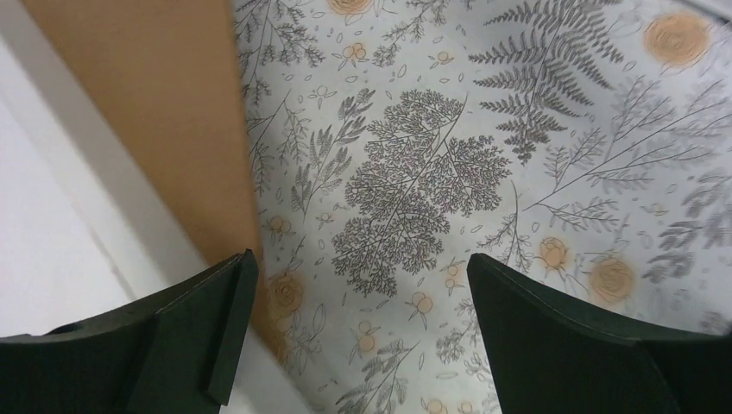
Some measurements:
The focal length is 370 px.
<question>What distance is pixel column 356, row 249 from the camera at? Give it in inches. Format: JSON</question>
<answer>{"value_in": 10.4}</answer>
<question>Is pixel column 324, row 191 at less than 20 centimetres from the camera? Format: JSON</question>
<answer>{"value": false}</answer>
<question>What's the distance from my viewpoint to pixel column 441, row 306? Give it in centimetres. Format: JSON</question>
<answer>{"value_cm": 25.1}</answer>
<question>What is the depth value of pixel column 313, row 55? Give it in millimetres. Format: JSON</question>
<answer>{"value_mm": 288}</answer>
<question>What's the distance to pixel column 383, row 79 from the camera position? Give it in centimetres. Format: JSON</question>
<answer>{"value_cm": 27.9}</answer>
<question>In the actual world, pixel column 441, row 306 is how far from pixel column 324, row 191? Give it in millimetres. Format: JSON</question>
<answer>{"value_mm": 115}</answer>
